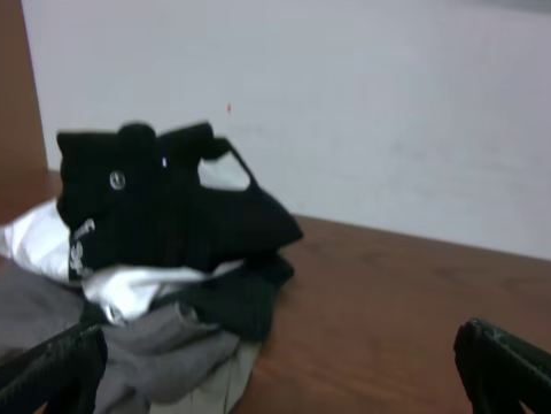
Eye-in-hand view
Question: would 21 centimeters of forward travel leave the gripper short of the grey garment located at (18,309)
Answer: no

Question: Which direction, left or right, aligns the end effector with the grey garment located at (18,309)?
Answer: I'd say left.

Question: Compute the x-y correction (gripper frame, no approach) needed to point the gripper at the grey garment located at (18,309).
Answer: Shift 21.3 centimeters left and 13.4 centimeters down.

